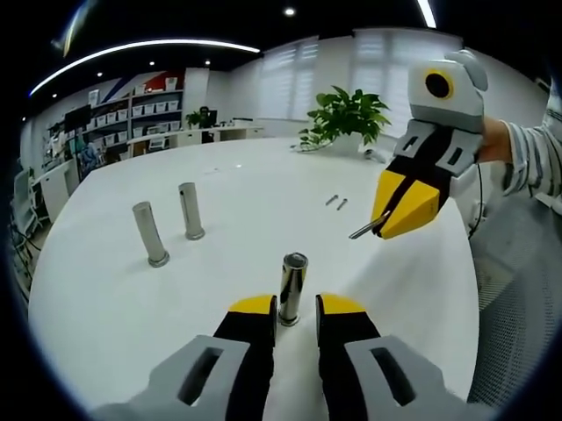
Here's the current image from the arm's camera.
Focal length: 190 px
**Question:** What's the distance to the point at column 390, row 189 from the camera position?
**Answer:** approx. 0.120m

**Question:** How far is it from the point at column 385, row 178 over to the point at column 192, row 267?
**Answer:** approx. 0.190m

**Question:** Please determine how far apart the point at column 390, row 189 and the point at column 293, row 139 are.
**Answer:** approx. 1.262m

